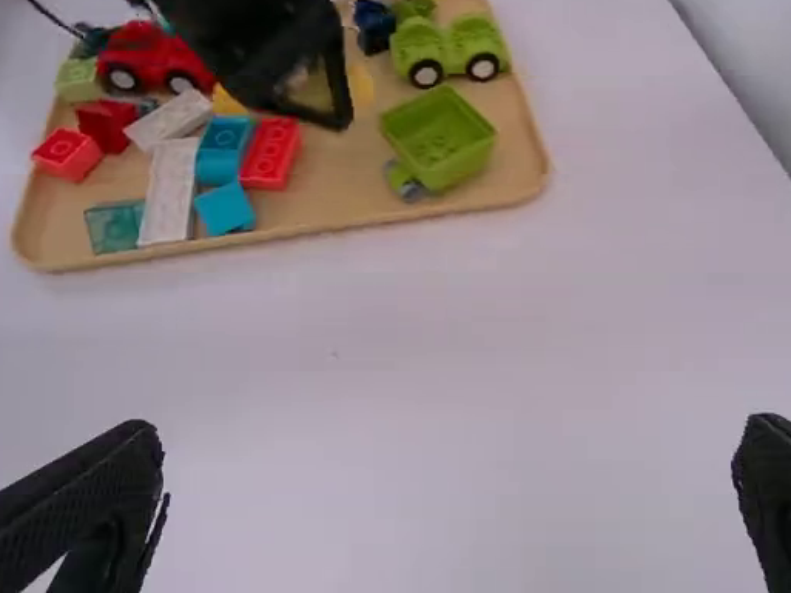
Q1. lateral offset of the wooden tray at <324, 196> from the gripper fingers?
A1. 0.093 m left.

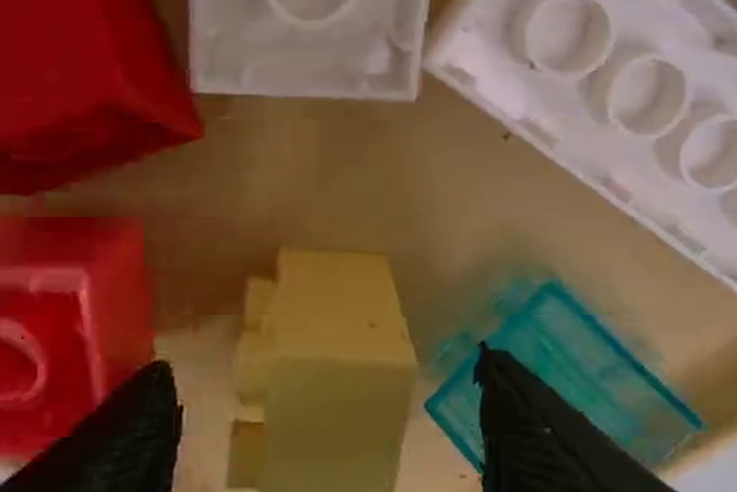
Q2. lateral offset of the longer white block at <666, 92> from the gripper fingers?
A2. 0.049 m right.

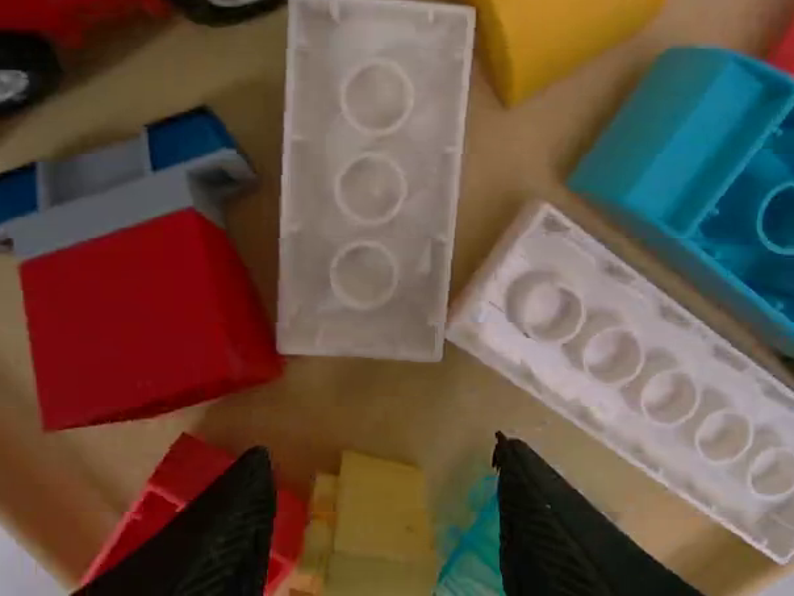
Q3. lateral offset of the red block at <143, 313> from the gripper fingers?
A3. 0.039 m left.

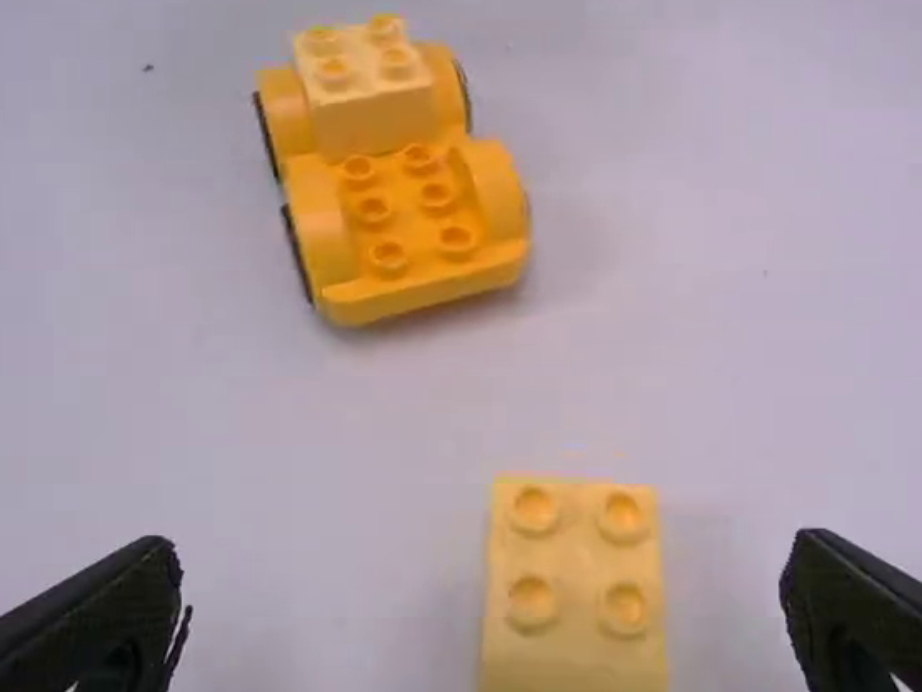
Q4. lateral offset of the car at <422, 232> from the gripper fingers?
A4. 0.016 m left.

